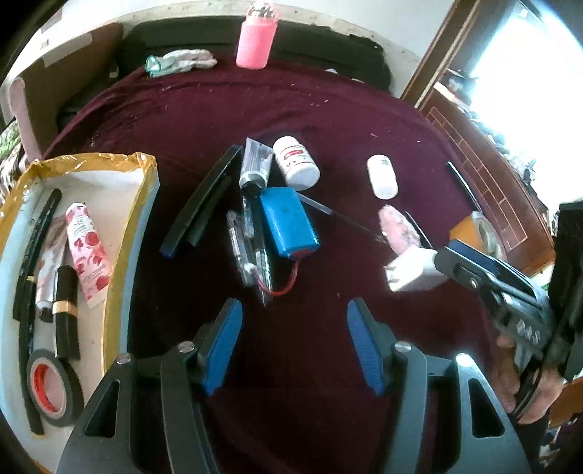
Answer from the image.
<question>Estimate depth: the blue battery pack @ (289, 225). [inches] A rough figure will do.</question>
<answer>7 inches</answer>
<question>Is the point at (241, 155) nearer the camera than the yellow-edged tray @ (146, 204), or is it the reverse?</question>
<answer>The yellow-edged tray @ (146, 204)</answer>
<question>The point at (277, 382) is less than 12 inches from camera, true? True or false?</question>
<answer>True</answer>
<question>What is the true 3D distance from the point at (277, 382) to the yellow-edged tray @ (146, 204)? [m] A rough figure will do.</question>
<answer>0.17 meters</answer>
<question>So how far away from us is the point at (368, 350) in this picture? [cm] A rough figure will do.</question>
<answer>8 centimeters</answer>
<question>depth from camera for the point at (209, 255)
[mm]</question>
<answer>168 millimeters</answer>
